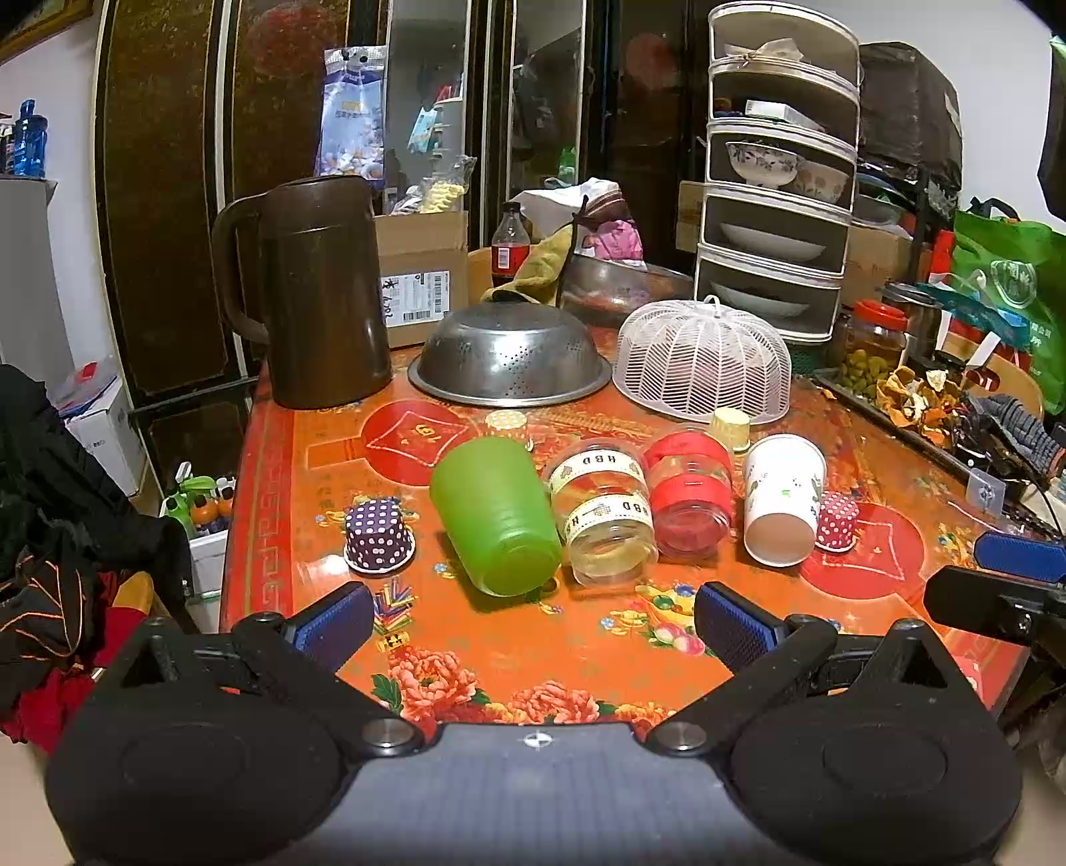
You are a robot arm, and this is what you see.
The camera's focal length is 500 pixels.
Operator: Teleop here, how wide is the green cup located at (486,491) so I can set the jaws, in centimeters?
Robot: I'd put it at 6.1 centimeters.
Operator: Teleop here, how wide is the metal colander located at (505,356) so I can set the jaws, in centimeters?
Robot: I'd put it at 21.4 centimeters.
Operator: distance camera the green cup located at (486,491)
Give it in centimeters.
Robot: That's 28.3 centimeters.
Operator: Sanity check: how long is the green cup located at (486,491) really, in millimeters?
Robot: 98 millimeters, roughly.
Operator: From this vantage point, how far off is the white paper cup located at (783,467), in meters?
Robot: I'd estimate 0.316 meters.
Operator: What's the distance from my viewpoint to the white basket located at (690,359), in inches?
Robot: The camera is 19.0 inches from the white basket located at (690,359).
